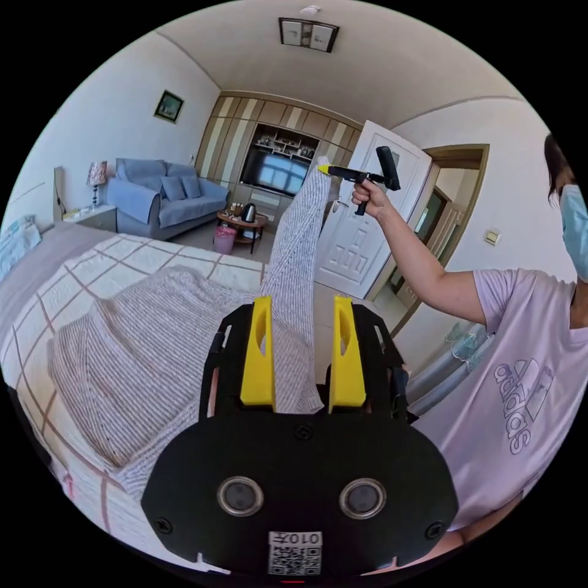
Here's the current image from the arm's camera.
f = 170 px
Checking the surface at (348, 195) against the surface at (323, 343), the farther from the camera turns out to be the surface at (348, 195).
As far as I can tell, the surface at (320, 323) is 1.67 m from the camera.
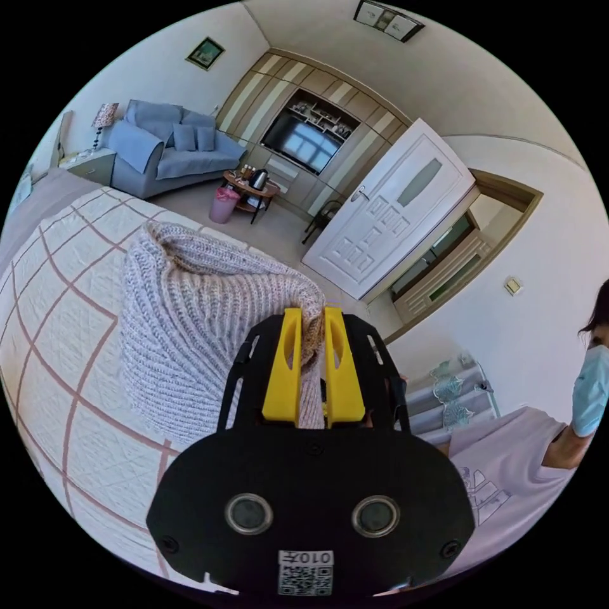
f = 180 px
Checking the surface at (346, 190) against the surface at (269, 347), the farther from the camera turns out to be the surface at (346, 190).
As far as I can tell, the surface at (355, 384) is 0.07 m from the camera.
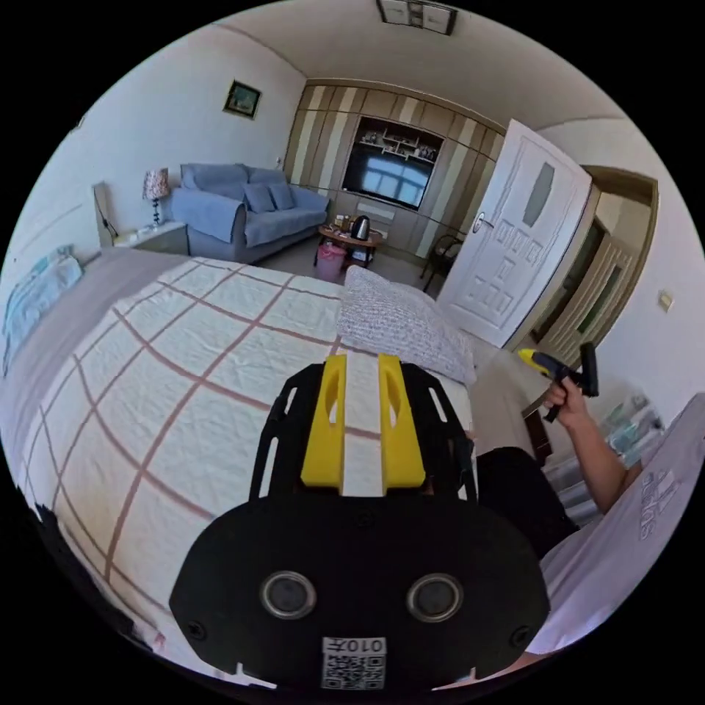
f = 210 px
Checking the surface at (211, 311) against the surface at (351, 422), the farther from the camera turns out to be the surface at (211, 311).
As far as I can tell, the surface at (538, 345) is 2.61 m from the camera.
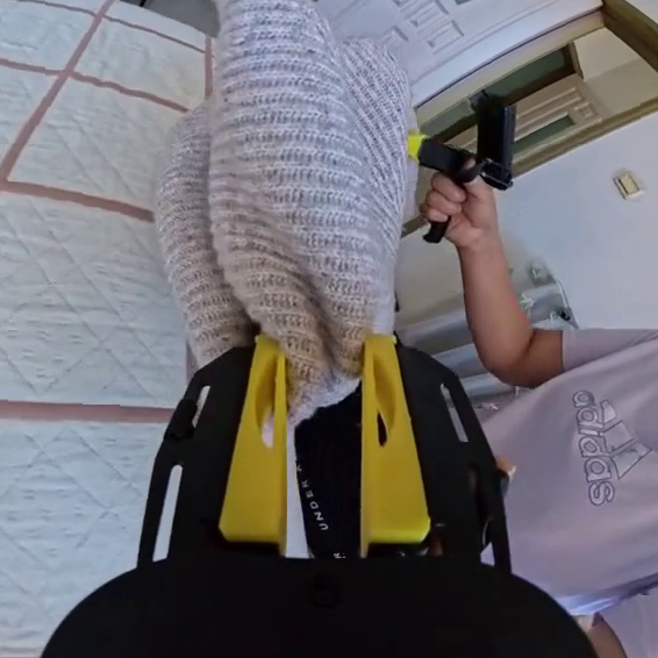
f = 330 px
Checking the surface at (458, 185) against the surface at (237, 488), the farther from the camera turns out to be the surface at (458, 185).
As far as I can tell, the surface at (429, 76) is 1.71 m from the camera.
